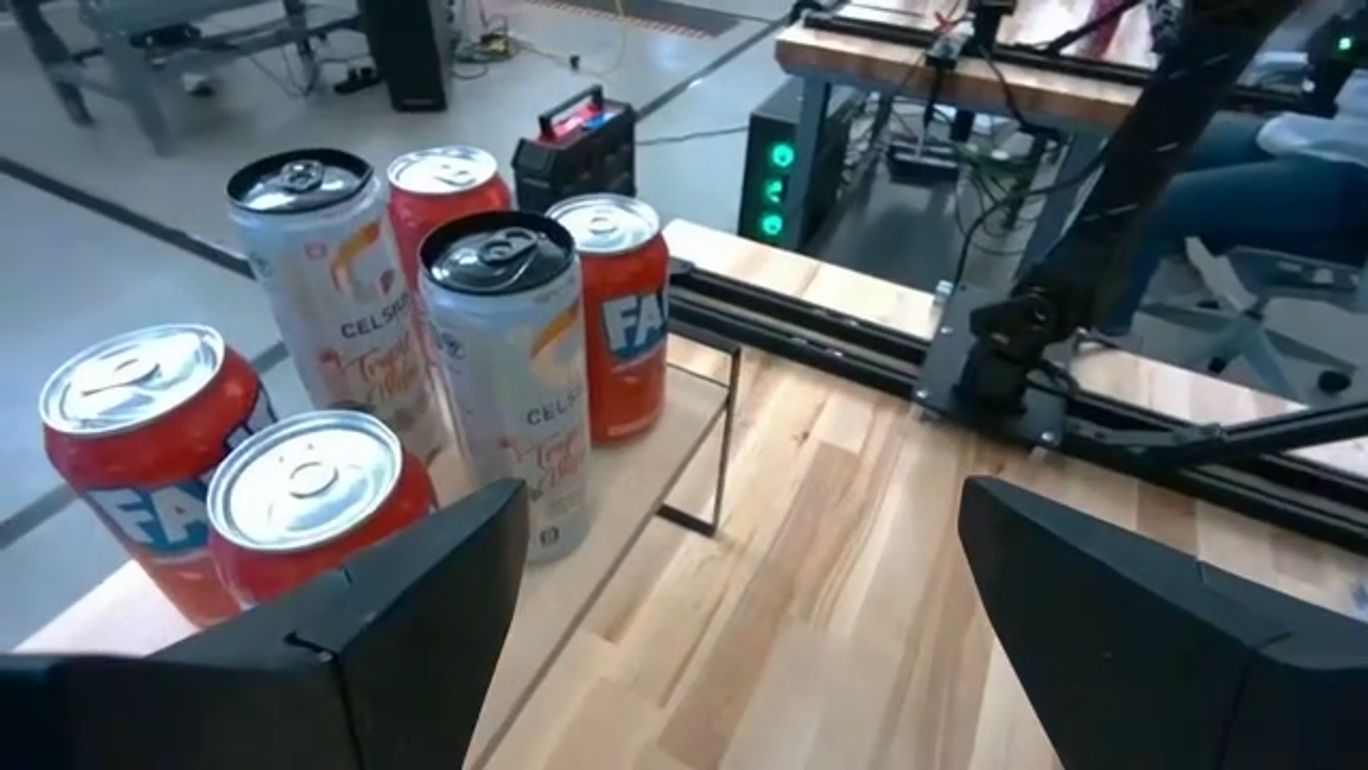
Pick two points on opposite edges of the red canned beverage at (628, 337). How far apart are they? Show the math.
True size ≈ 12.7 cm
Edge pixels: (600, 194), (647, 429)
Size in pixels = sqrt((647 - 600)^2 + (429 - 194)^2) = 240 px
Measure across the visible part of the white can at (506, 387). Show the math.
True size ≈ 5.2 cm
Edge pixels: (448, 391), (586, 382)
Size in pixels = sqrt((586 - 448)^2 + (391 - 382)^2) = 138 px
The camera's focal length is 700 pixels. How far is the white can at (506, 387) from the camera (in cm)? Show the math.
Distance from the camera = focal length * true size / size in pixels = 700 * 5.2 / 138 = 26.4 cm
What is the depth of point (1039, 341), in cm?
55.5
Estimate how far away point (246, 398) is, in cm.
24.9
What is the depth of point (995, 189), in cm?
259.2
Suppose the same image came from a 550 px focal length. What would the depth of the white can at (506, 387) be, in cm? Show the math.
Distance from the camera = focal length * true size / size in pixels = 550 * 5.2 / 138 = 20.7 cm
